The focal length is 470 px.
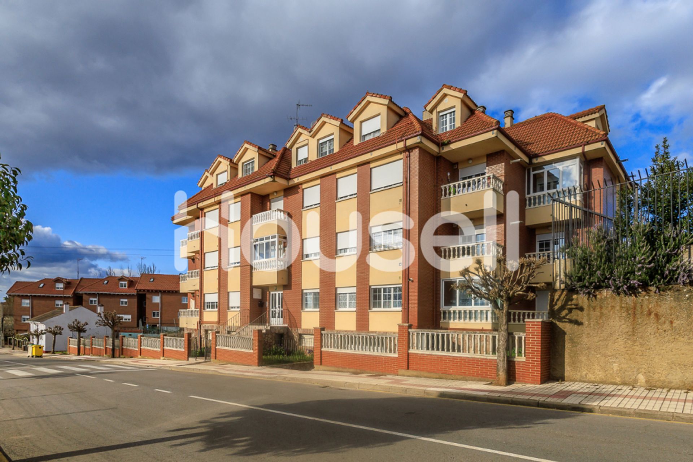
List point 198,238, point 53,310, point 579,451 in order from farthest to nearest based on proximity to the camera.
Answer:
point 53,310, point 198,238, point 579,451

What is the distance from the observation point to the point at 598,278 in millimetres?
11836

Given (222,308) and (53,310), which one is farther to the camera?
(53,310)

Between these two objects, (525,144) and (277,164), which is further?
(277,164)

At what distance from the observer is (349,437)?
736cm

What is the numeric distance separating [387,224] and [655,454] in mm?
15483

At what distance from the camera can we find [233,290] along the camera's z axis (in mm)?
29094

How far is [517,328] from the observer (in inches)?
733

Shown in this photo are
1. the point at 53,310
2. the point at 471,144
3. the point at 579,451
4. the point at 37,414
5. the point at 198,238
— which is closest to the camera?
the point at 579,451

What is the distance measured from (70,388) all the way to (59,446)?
896cm

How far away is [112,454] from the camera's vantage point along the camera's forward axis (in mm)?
6734

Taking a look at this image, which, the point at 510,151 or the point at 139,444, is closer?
the point at 139,444

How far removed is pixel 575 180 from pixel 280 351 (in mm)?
15946

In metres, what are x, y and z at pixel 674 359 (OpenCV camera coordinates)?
(7.44, 2.91, 10.59)

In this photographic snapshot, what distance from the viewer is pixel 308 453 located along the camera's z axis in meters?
6.51

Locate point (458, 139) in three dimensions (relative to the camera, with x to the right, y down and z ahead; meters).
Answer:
(4.82, -3.93, 19.98)

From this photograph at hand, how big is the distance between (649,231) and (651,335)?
2.66 meters

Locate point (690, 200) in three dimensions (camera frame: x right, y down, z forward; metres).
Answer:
(8.44, -0.74, 11.45)

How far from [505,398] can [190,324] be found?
2743cm

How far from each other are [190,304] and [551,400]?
1217 inches

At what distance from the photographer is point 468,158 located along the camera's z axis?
21.4 metres

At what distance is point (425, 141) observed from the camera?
2005cm

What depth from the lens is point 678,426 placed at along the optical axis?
792 cm
